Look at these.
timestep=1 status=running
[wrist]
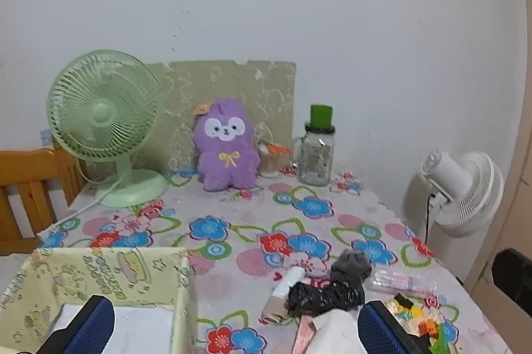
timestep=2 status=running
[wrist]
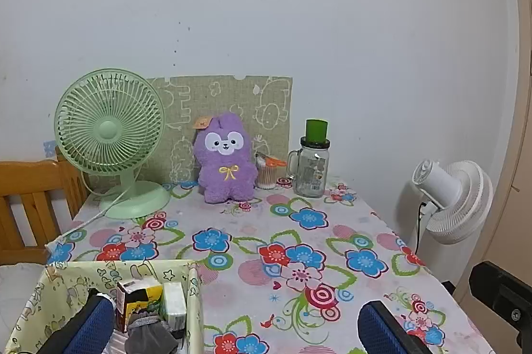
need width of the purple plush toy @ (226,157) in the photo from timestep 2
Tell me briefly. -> The purple plush toy @ (226,157) in the photo from timestep 2 measures 5.1 in across.
